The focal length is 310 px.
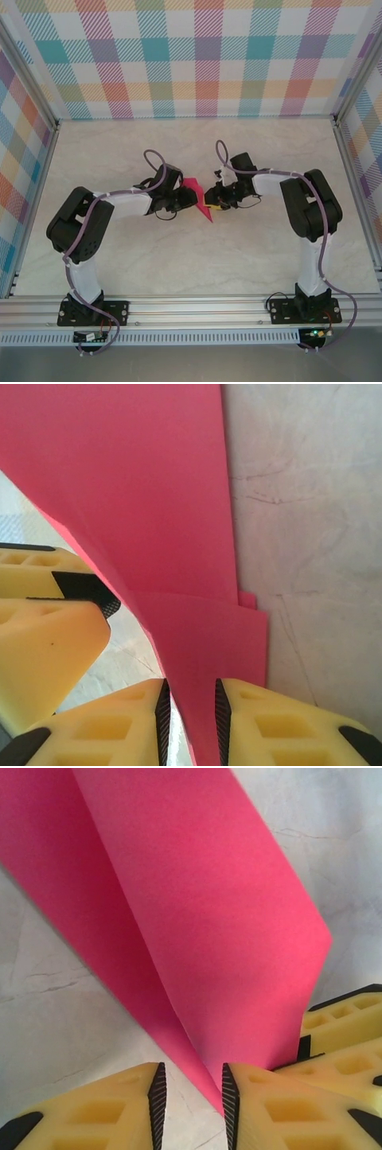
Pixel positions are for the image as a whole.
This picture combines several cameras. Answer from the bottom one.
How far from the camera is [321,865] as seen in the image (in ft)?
0.531

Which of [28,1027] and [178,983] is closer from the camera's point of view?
[28,1027]

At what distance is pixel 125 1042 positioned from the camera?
10.4 centimetres

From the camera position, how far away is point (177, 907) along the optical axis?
102 mm

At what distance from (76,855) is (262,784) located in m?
0.089

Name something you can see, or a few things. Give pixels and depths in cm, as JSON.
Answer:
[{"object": "paper", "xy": [203, 911], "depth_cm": 10.3}]

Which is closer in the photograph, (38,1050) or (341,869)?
(38,1050)

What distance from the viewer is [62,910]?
8.8cm

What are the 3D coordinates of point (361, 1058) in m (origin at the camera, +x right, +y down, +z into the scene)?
(0.057, 0.033, 0.103)

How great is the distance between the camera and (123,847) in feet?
0.311

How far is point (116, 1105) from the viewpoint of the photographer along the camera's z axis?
0.069 metres

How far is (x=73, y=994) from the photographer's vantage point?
0.304ft

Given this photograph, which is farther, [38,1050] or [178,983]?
[178,983]

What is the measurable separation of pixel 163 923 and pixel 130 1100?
0.056m

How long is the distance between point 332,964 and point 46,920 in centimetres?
15.0

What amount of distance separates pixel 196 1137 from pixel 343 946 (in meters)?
0.130

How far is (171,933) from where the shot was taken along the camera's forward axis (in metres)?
0.104

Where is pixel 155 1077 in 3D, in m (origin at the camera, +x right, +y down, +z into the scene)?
(-0.009, 0.030, 0.079)
